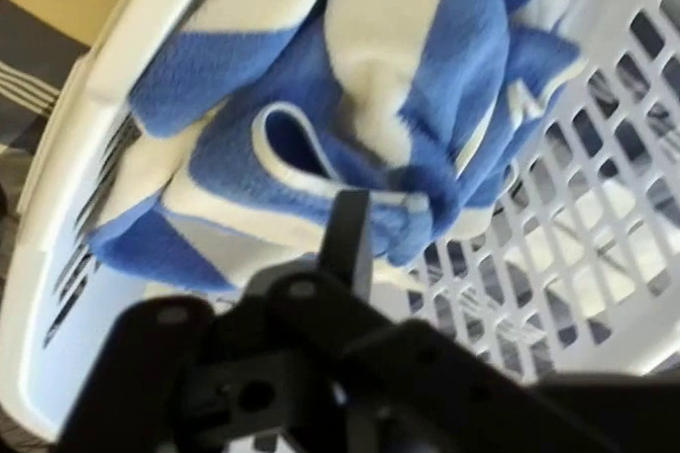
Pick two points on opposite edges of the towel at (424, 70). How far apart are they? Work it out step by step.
True size ≈ 25.2 cm
Edges: (137, 83), (581, 64)
Size in the image = √((581 − 137)² + (83 − 64)²) = 444 px
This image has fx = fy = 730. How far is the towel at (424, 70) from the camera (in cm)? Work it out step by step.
Depth = focal length × true size / size in the image = 730 × 25.2 / 444 = 41.4 cm
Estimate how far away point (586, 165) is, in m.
0.62
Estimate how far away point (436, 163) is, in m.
0.41
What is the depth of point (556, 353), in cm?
58.8
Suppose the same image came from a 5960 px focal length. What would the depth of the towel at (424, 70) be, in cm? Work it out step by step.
Depth = focal length × true size / size in the image = 5960 × 25.2 / 444 = 338.3 cm
